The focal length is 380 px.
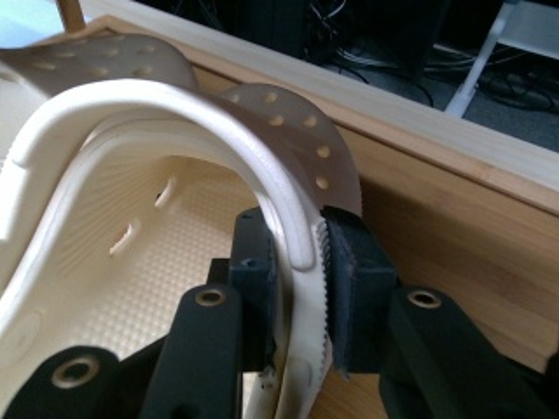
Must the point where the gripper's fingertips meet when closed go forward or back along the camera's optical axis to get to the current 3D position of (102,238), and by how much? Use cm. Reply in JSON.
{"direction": "forward", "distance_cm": 4.9}

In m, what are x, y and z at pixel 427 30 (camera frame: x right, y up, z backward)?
(0.575, 0.700, -1.511)

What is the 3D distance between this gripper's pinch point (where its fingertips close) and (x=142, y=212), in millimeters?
97

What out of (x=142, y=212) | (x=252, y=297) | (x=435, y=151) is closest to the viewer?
(x=252, y=297)

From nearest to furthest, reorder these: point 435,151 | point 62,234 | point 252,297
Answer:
point 252,297 → point 62,234 → point 435,151

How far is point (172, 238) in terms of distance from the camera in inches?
7.37

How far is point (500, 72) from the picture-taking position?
1.87 meters

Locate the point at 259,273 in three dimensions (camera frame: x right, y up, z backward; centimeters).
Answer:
(-0.4, -1.2, -7.4)

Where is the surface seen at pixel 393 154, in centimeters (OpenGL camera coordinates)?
(7.9, 3.8, -26.9)

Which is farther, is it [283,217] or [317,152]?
[317,152]

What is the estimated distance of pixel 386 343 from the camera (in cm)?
7.4

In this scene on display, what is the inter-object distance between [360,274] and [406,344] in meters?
0.01

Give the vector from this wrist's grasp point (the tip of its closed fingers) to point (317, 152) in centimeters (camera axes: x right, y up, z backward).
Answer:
(1.3, 3.0, -4.8)

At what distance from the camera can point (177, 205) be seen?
0.639ft

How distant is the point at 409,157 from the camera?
0.27 meters

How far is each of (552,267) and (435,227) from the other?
6.3cm

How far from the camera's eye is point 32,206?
0.361 ft

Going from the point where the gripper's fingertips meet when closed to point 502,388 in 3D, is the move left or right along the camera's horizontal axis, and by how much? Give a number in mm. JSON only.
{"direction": "right", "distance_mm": 26}

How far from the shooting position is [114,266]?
0.17 m

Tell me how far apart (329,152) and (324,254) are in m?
0.08

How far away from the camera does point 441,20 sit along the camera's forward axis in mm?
1450

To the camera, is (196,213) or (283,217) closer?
(283,217)

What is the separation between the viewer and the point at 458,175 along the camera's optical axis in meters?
0.26

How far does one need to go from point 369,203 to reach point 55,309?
17.7cm

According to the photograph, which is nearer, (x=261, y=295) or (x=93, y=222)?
(x=261, y=295)

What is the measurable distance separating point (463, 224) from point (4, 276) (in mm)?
229

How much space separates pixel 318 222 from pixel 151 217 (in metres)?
0.12
